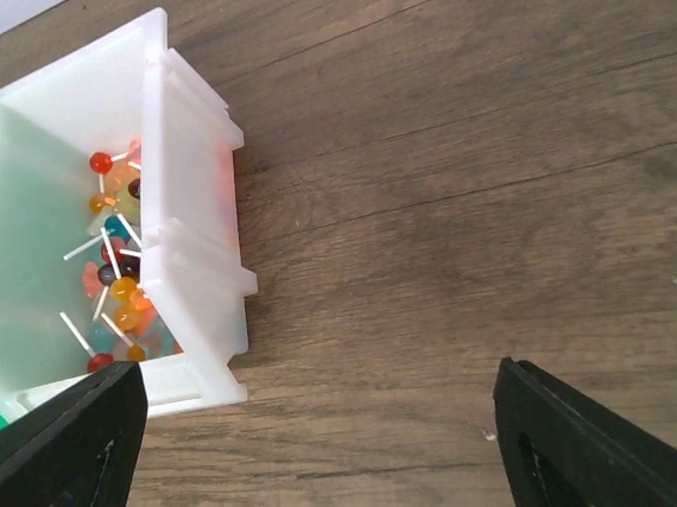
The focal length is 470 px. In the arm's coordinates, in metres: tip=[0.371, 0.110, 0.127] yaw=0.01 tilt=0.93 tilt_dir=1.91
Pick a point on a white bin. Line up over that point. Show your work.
White bin: at (121, 88)
Where the gripper would land: (427, 409)
Gap right in the picture ≈ -0.139 m
Gap up in the picture ≈ 0.163 m
Picture right, in the arm's axes = (cos(yaw), sin(yaw)) = (cos(0.01), sin(0.01)) = (1.000, 0.010)
Picture up, in the arm's axes = (-sin(yaw), cos(yaw)) = (-0.010, 1.000)
Move = gap right * picture right + gap up * picture up = -0.139 * (1.000, 0.010) + 0.163 * (-0.010, 1.000) = (-0.141, 0.162) m
Goal = tip + move = (0.371, 0.110) + (-0.141, 0.162) = (0.230, 0.272) m
Distance to move = sqrt((-0.141)^2 + 0.162^2) = 0.215 m
Lined up to begin with (within 0.02 m)? 0.215 >= 0.02, so no
